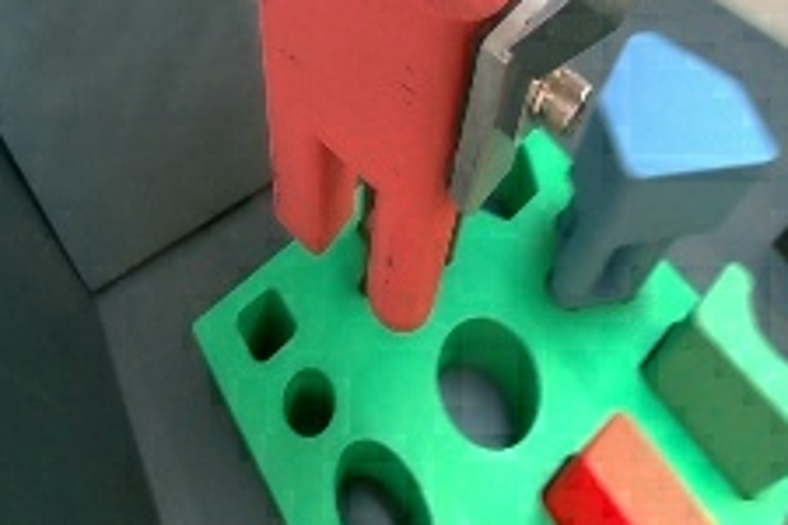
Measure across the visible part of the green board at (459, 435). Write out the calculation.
Real size ≈ 20.4 cm
Edges: (284, 521), (656, 341)
Size in the image = sqrt((656 - 284)^2 + (521 - 341)^2) = 413 px
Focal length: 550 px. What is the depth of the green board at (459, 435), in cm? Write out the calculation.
Distance = focal length * real size / size in the image = 550 * 20.4 / 413 = 27.2 cm
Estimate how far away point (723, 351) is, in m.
0.234
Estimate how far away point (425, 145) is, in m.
0.134
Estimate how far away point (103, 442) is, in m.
0.285
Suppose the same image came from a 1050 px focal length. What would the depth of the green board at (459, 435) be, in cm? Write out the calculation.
Distance = focal length * real size / size in the image = 1050 * 20.4 / 413 = 51.9 cm
